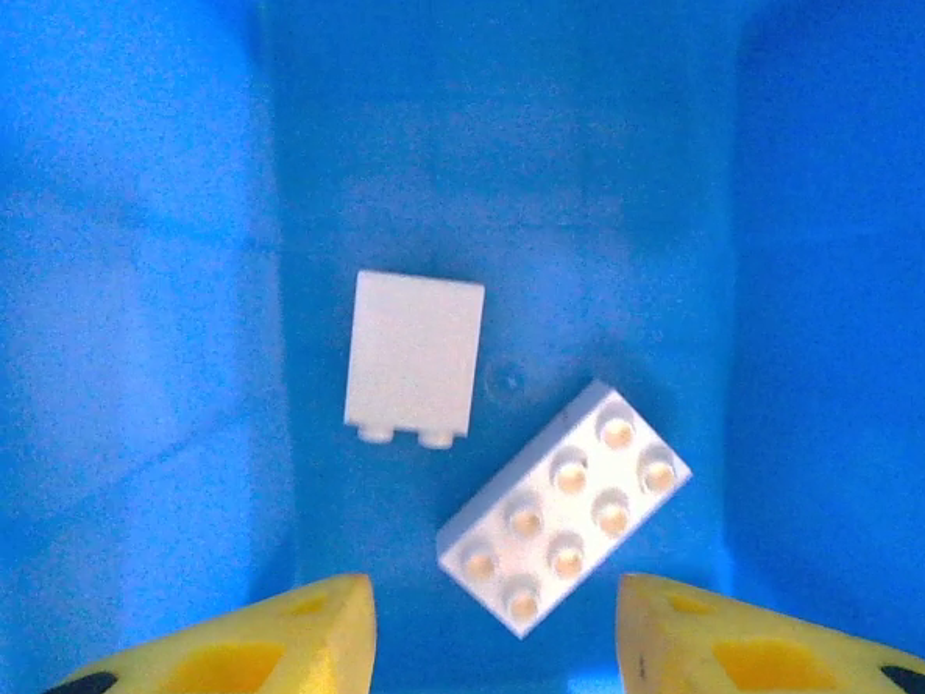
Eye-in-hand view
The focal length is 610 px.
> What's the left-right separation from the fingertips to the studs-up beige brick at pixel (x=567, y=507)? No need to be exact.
2 centimeters to the right
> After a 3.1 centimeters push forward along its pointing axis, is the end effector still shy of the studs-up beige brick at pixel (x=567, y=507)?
yes
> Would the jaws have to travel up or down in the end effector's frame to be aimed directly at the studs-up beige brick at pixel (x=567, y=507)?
down
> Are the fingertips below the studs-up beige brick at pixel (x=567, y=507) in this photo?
yes
